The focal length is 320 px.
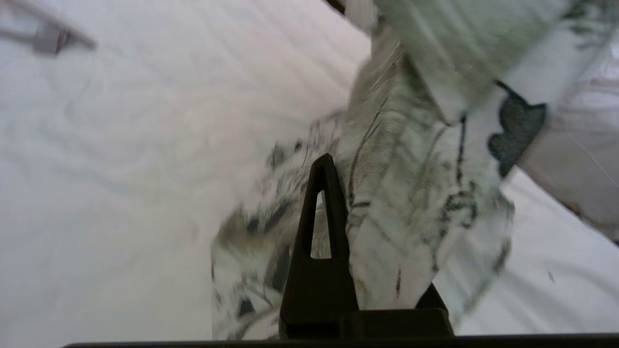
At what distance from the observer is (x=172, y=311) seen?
0.299 metres

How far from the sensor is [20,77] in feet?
1.374

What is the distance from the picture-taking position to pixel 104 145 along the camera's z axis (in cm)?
38.7

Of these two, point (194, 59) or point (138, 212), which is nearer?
point (138, 212)

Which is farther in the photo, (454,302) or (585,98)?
(585,98)

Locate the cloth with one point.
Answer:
[411, 193]

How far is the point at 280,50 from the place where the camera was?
23.16 inches

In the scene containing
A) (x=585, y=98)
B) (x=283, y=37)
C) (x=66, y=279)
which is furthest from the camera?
(x=585, y=98)

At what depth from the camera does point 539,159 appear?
92.1 cm

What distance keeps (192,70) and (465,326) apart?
0.514 m

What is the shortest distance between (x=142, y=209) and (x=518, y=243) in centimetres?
46.5

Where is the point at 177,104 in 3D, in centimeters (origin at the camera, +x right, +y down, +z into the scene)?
(-19.1, -10.6, 45.3)

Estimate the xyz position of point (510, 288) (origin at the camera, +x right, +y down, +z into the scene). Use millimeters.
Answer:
(236, 131, 367)

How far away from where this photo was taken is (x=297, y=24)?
0.657 metres

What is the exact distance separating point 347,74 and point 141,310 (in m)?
0.480

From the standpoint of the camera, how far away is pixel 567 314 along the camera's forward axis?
0.358 metres

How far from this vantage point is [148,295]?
0.994 ft

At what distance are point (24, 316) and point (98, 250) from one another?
7.3 centimetres
